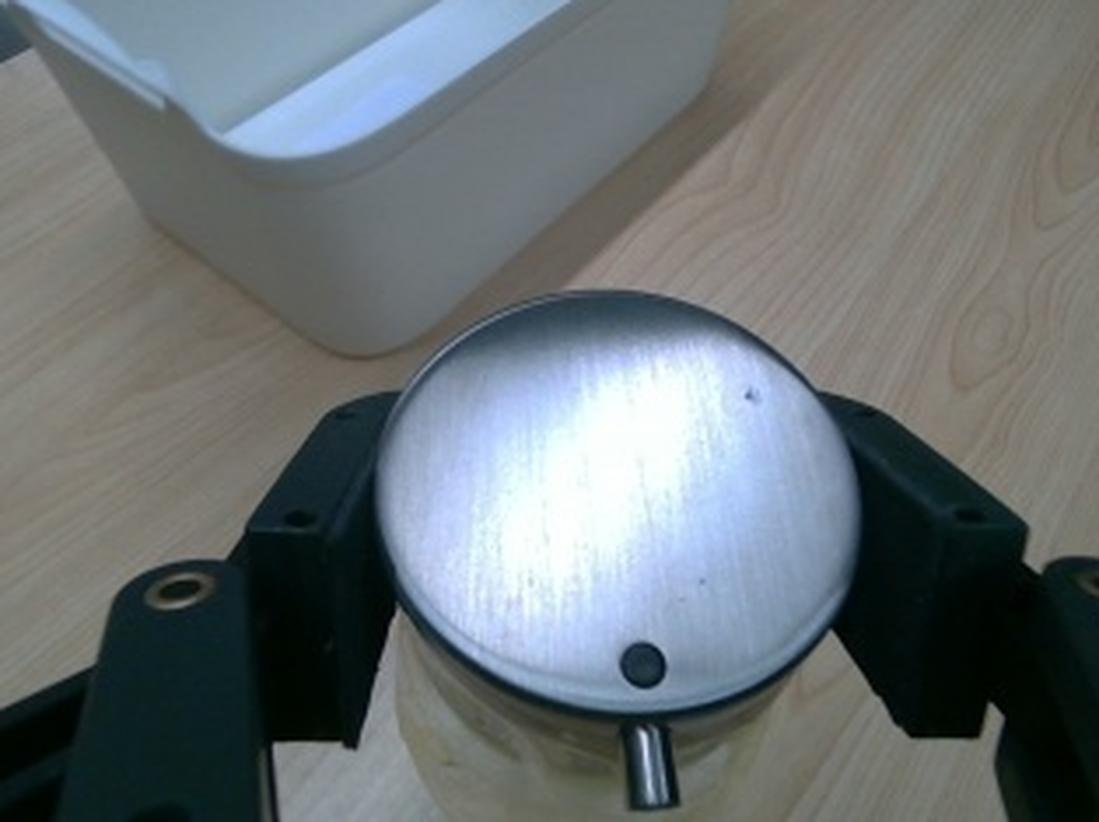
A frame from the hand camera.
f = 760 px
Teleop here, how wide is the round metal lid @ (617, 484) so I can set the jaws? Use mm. 48 millimeters
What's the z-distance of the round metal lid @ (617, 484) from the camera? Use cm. 7.6 centimeters
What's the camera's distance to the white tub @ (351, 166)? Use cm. 20.4 centimeters
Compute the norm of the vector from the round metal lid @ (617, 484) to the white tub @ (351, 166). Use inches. 6.2 inches
